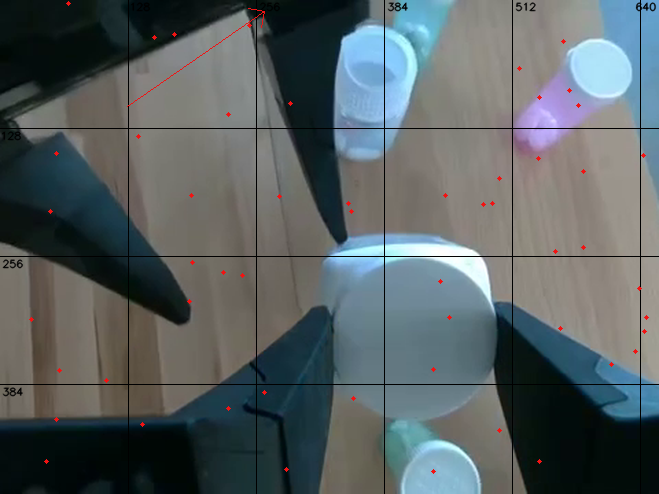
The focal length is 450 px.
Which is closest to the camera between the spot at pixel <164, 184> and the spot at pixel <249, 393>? The spot at pixel <249, 393>
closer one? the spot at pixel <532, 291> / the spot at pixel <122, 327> The spot at pixel <532, 291>
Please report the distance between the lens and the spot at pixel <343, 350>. Roughly 10.0 cm
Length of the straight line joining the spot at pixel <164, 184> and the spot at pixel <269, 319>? Roughly 13.5 cm
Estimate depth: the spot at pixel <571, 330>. Roughly 20.3 cm
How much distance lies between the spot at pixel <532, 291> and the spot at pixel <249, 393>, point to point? Roughly 17.8 cm
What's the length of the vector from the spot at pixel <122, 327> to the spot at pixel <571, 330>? Roughly 30.3 cm
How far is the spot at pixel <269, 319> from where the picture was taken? Roughly 34.5 cm
